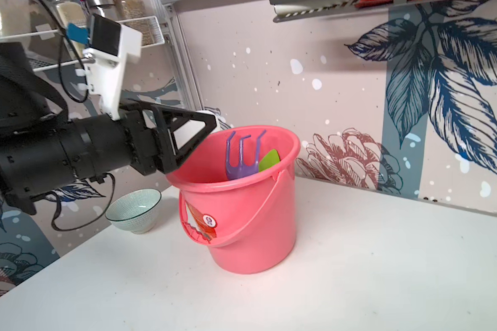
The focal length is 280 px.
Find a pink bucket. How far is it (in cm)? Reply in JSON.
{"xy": [249, 229], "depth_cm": 39.3}
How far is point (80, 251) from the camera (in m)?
0.60
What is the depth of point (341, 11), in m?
0.39
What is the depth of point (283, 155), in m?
0.49
